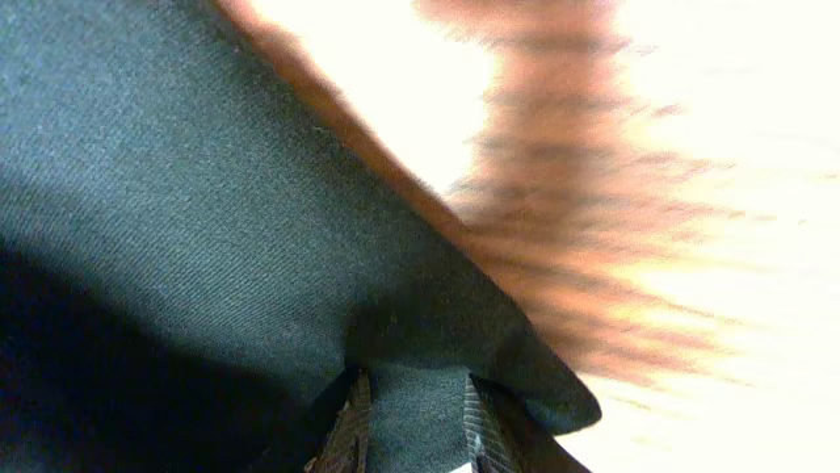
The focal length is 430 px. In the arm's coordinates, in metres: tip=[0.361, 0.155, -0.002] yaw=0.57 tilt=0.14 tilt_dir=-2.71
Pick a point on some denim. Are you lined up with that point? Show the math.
Denim: pixel (223, 268)
Going straight down, the gripper lands at: (416, 383)
Error right in the picture ~ -0.042 m
Error up in the picture ~ 0.027 m
Picture right, in the arm's axes = (cos(yaw), sin(yaw)) = (cos(0.57), sin(0.57)) = (0.842, 0.540)
Picture up, in the arm's axes = (-sin(yaw), cos(yaw)) = (-0.540, 0.842)
Move = error right * picture right + error up * picture up = -0.042 * (0.842, 0.540) + 0.027 * (-0.540, 0.842) = (-0.050, 0.000) m
Target = tip + move = (0.361, 0.155) + (-0.050, 0.000) = (0.311, 0.155) m
Distance to move = sqrt((-0.050)**2 + 0.000**2) = 0.050 m
Lined up (within 0.02 m)? 0.050 >= 0.02, so no
